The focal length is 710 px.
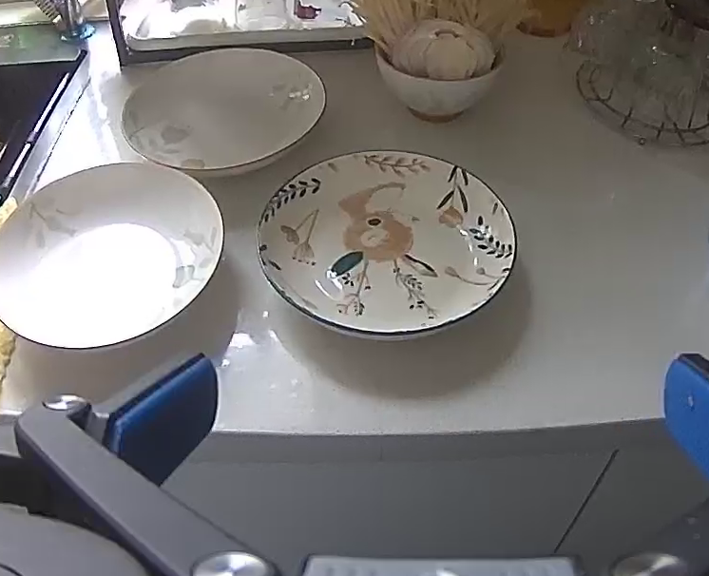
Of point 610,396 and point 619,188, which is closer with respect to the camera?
point 610,396

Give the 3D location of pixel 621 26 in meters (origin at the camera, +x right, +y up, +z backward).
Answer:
(0.241, 0.236, -0.589)

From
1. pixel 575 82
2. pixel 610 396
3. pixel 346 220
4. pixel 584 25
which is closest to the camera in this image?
pixel 610 396

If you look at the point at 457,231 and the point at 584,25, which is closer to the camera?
the point at 457,231

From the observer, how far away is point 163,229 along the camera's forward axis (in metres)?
0.541

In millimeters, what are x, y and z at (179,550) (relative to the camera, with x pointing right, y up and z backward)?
(-18, -27, -68)

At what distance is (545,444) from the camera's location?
450 mm

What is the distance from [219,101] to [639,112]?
40.2 cm

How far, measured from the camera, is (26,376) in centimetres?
46.4

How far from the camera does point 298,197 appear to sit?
0.549 m

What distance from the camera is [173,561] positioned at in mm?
67

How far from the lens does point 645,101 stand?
0.607 m

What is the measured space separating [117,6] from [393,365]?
0.472 m

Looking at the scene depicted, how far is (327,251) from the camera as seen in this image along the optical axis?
53.0cm

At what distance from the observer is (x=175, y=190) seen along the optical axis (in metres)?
0.542

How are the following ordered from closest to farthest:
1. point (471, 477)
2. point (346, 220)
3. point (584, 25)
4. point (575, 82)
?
point (471, 477), point (346, 220), point (584, 25), point (575, 82)

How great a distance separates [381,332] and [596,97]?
0.371m

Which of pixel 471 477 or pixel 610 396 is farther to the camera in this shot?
pixel 471 477

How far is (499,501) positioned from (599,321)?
0.165 metres

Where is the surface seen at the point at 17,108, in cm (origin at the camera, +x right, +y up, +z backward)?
(-41.0, 20.0, -77.4)

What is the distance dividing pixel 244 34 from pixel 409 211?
30.2 centimetres

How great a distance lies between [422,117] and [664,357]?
315 millimetres

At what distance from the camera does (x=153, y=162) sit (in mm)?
588
